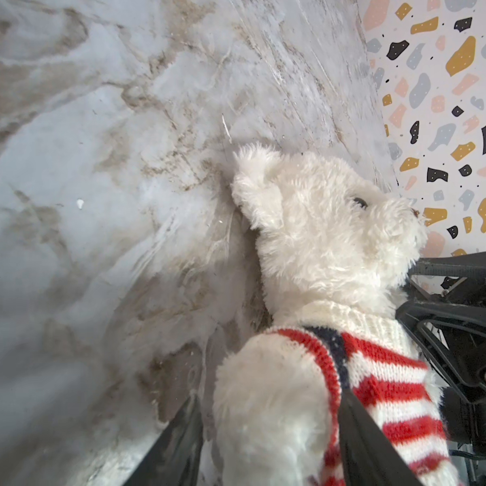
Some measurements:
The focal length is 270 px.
Question: To place the striped sweater at [360, 346] at the horizontal centre of the image, should we move it left or right?
Answer: left

Question: For moving the teddy bear at [341, 238] to the striped sweater at [360, 346], state the direction in the image: up or down.
Answer: down

Question: To line up sideways with the teddy bear at [341, 238], should the gripper move to the left or to the right?
Answer: right

